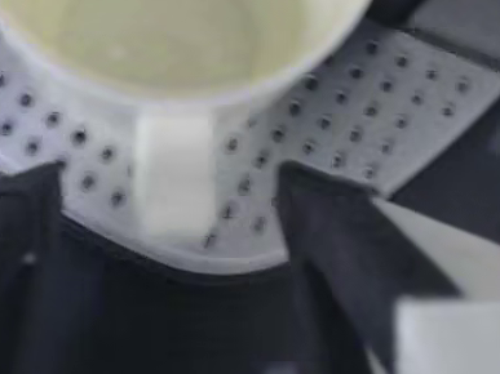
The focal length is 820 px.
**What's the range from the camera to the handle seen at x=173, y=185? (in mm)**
149 mm

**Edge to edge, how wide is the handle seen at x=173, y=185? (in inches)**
0.6 in

